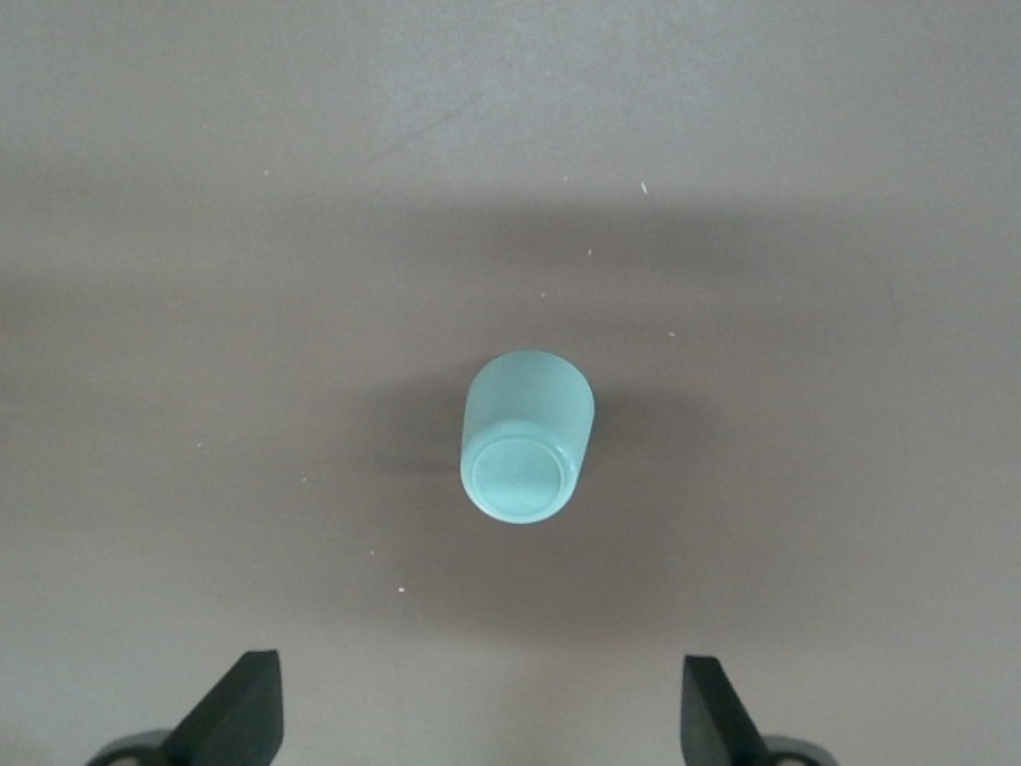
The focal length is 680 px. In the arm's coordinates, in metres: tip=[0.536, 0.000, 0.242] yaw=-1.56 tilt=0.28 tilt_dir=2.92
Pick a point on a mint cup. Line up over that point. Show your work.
Mint cup: at (531, 403)
Where the gripper would land: (530, 408)
Offset right in the picture ≈ 0.000 m
Offset up in the picture ≈ -0.002 m
Picture right, in the arm's axes = (cos(yaw), sin(yaw)) = (cos(-1.56), sin(-1.56)) = (0.011, -1.000)
Picture up, in the arm's axes = (-sin(yaw), cos(yaw)) = (1.000, 0.011)
Move = offset right * picture right + offset up * picture up = 0.000 * (0.011, -1.000) + (-0.002) * (1.000, 0.011) = (-0.002, 0.000) m
Goal = tip + move = (0.536, 0.000) + (-0.002, 0.000) = (0.534, 0.000) m
Length of the move = sqrt((-0.002)^2 + 0.000^2) = 0.002 m
Lined up to begin with (within 0.02 m)? 0.002 < 0.02, so yes
